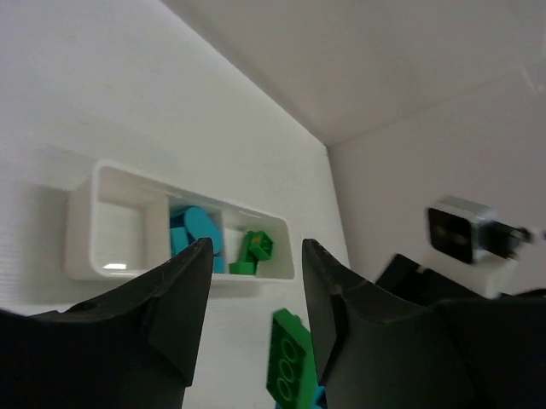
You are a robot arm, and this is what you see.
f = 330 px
Someone directly behind the camera, looking where it looks, wants to face the white tray @ 118,239. Should they turn left or right? Answer in JSON.
Answer:
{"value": "left"}
If you covered the left half of this photo with your hand, would most of the white tray @ 118,239 still be visible? Answer in JSON.
Answer:
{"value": "no"}
